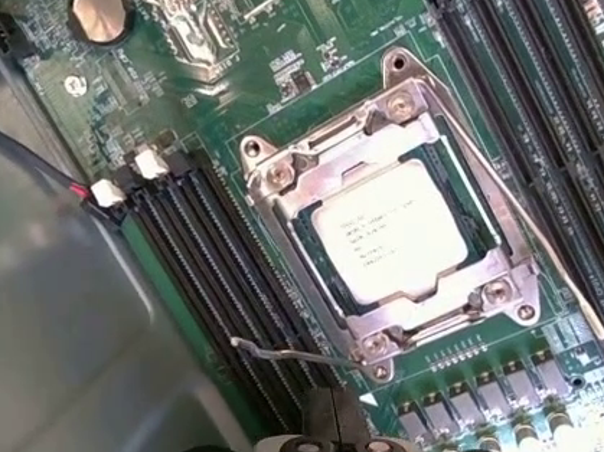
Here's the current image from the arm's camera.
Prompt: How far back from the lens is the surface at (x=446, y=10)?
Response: Approximately 17.4 cm

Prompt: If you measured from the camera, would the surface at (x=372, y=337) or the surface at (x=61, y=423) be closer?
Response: The surface at (x=61, y=423)

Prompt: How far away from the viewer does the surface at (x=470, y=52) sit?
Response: Approximately 17.8 cm

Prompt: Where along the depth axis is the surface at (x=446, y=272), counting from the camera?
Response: Approximately 19.2 cm

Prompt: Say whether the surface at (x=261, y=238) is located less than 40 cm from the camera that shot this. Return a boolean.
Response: True

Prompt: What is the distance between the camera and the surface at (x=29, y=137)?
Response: Approximately 20.3 cm

